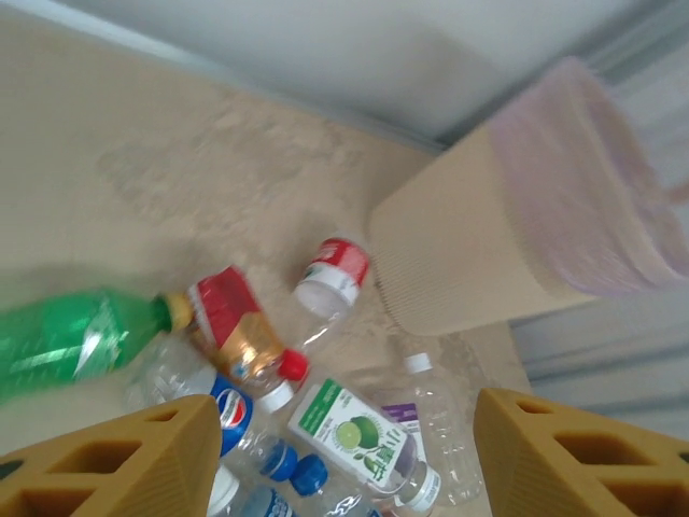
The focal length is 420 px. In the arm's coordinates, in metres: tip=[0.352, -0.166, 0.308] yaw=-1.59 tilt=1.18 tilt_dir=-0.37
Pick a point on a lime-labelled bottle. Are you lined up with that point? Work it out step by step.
Lime-labelled bottle: pixel (350, 431)
Where the gripper would land if lowered vertically: (67, 490)
Error right in the picture: about 0.200 m
Error up in the picture: about 0.057 m
Picture right, in the arm's axes = (cos(yaw), sin(yaw)) = (cos(-1.59), sin(-1.59)) = (-0.019, -1.000)
Picture up, in the arm's axes = (-sin(yaw), cos(yaw)) = (1.000, -0.019)
Move = error right * picture right + error up * picture up = 0.200 * (-0.019, -1.000) + 0.057 * (1.000, -0.019) = (0.053, -0.201) m
New position = tip + move = (0.352, -0.166) + (0.053, -0.201) = (0.405, -0.367) m
Distance to move = sqrt(0.053^2 + (-0.201)^2) = 0.208 m
Lined up (within 0.02 m)? 0.208 >= 0.02, so no
